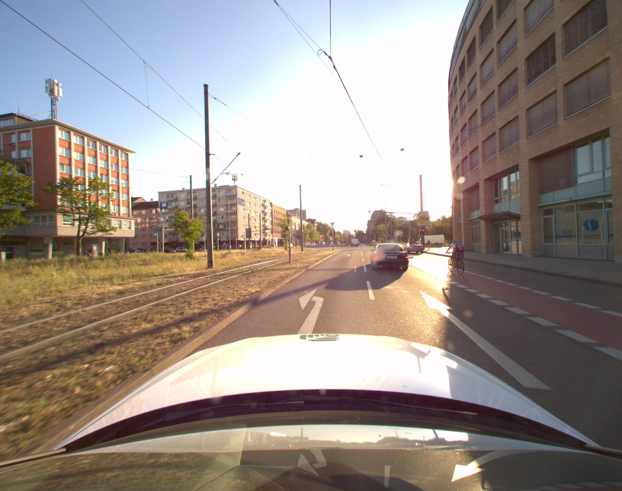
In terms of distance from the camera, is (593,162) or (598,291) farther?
(593,162)

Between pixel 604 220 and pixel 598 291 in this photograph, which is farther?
pixel 604 220

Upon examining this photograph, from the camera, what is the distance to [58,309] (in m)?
6.09

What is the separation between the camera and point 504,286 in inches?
308

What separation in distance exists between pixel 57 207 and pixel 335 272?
52446 mm

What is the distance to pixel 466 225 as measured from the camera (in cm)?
2736

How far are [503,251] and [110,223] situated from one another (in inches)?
2490

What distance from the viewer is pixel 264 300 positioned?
652cm

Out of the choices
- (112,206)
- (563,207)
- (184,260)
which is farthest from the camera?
(112,206)

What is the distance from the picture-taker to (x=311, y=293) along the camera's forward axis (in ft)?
23.4

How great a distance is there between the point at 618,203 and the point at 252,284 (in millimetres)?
17805

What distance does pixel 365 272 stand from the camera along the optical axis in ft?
38.7

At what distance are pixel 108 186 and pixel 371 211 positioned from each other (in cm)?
4494

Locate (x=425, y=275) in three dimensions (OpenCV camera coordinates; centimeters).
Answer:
(511, 129, 1071)

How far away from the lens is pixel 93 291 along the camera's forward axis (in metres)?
8.54

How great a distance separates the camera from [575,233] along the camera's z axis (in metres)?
14.3

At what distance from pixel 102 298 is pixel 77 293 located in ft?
6.02

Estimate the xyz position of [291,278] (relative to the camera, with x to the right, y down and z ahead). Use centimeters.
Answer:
(-79, 131, 994)

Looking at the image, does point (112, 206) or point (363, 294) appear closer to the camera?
point (363, 294)

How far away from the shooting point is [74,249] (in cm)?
4882

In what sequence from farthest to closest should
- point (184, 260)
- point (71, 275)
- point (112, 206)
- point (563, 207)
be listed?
point (112, 206) > point (184, 260) > point (563, 207) > point (71, 275)

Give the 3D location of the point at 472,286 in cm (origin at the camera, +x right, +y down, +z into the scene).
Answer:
(530, 134, 790)

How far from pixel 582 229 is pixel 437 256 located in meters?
9.52
